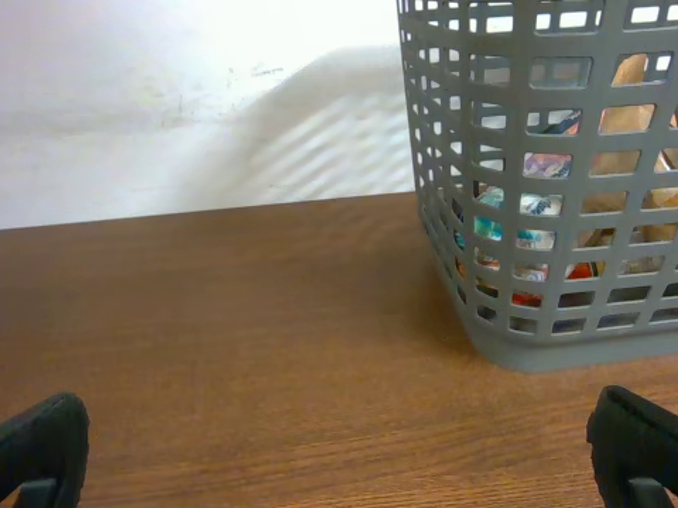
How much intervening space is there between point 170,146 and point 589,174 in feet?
1.609

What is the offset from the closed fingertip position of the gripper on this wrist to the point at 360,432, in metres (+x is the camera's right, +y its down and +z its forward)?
(0.011, 0.083, 0.203)

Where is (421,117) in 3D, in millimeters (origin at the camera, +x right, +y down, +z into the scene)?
(64, -105, 352)

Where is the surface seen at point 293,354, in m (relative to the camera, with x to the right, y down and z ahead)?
(-0.036, 0.080, 0.367)

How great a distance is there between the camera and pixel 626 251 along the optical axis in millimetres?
252

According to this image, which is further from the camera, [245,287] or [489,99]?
[245,287]

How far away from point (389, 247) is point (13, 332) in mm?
363

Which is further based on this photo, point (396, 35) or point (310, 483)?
point (396, 35)

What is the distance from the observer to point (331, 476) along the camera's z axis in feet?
0.898

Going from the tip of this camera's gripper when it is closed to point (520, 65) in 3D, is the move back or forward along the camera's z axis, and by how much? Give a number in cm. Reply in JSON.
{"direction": "forward", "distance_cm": 10.8}

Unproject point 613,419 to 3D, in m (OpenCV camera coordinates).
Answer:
(0.053, 0.032, 0.085)

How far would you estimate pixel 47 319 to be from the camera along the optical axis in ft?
1.424

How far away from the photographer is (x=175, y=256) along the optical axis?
51.7 centimetres

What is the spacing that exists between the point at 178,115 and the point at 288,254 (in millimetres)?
221

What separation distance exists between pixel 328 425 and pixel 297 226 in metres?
0.293

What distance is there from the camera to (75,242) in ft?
1.856

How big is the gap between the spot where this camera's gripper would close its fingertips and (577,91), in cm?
18.1

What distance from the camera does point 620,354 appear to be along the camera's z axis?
320 millimetres

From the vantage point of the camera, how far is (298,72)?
53.9 cm

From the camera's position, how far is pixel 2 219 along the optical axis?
0.602 m

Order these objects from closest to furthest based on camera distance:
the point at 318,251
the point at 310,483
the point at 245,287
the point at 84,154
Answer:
the point at 310,483 → the point at 245,287 → the point at 318,251 → the point at 84,154

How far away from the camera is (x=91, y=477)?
7.6 centimetres

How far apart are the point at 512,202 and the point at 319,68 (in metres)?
0.368

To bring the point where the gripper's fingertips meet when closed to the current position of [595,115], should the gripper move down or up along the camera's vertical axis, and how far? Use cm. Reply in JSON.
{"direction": "up", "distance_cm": 9.8}

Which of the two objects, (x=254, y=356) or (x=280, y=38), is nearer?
(x=254, y=356)

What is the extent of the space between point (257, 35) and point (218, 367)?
368 mm

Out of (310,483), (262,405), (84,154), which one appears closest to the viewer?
(310,483)
